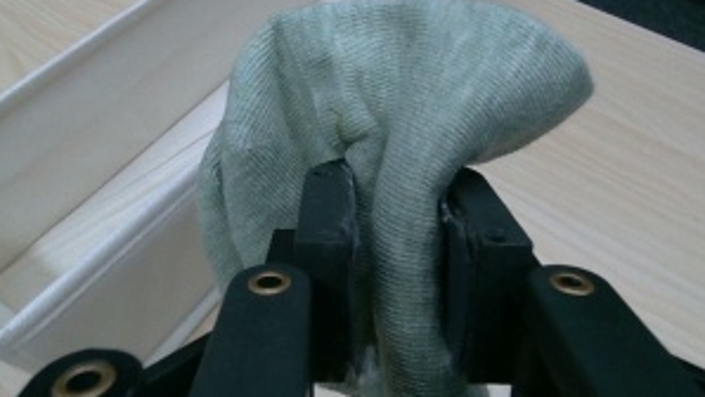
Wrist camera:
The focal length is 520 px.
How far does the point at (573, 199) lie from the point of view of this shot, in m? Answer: Roughly 0.342 meters from the viewpoint.
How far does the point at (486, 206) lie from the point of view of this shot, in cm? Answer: Maybe 8.6 centimeters.
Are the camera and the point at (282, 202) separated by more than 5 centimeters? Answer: Yep.
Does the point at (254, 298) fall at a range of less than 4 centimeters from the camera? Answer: Nope.
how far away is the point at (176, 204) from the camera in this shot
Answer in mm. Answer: Around 211 millimeters.
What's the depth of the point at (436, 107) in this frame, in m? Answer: 0.090 meters or so.
